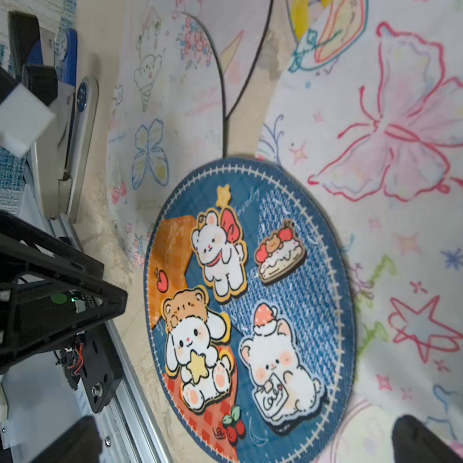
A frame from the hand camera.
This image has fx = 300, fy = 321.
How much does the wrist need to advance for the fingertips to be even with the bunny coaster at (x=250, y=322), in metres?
0.088 metres
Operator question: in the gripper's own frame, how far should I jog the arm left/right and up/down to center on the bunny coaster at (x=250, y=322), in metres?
0.001 metres right, 0.023 metres down
